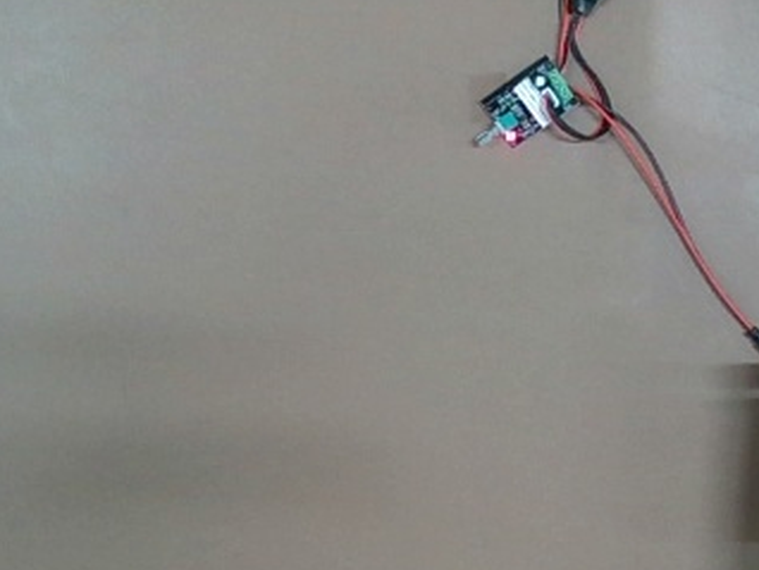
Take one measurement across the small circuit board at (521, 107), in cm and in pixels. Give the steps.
Real size: about 6.5 cm
Opposite edges: (475, 138), (564, 79)
Size in the image = sqrt((564 - 475)^2 + (138 - 79)^2) = 107 px
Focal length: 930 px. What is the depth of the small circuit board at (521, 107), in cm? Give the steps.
Distance from the camera = focal length * real size / size in the image = 930 * 6.5 / 107 = 56.5 cm
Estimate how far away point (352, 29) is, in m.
0.56
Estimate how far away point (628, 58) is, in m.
0.57
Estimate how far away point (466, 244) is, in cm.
58.0
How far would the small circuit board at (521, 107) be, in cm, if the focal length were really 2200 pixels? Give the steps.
Distance from the camera = focal length * real size / size in the image = 2200 * 6.5 / 107 = 133.6 cm
